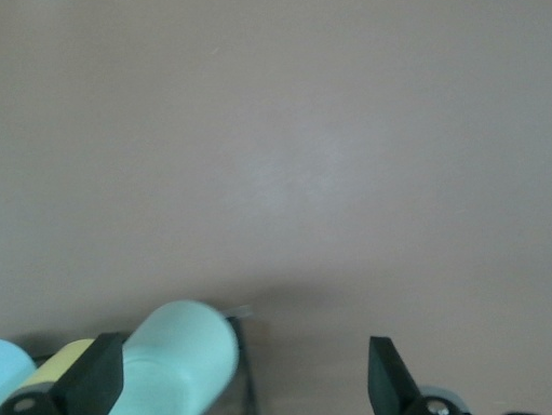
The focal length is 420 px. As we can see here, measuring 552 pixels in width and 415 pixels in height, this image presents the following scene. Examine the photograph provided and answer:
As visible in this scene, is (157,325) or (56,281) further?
(56,281)

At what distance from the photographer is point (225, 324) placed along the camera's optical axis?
313 mm

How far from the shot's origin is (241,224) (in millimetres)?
403

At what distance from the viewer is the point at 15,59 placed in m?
0.405

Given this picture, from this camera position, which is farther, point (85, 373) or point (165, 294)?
point (165, 294)

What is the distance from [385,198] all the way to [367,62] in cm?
13.6

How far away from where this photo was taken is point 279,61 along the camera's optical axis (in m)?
0.409

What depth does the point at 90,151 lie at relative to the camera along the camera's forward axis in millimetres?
402

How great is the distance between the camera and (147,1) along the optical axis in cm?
40.9

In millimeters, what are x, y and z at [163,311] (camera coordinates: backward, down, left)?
(-302, 75, 81)

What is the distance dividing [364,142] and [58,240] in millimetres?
309

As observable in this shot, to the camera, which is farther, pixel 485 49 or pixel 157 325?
pixel 485 49

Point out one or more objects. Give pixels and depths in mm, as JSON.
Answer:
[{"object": "green cup", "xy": [173, 375], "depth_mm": 235}]

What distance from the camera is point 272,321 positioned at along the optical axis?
0.400 meters

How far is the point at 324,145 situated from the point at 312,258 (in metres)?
0.110

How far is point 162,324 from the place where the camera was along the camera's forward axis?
0.904ft

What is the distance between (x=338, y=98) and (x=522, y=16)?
0.208 metres

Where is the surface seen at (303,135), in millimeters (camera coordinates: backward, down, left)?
(-407, -70, -26)
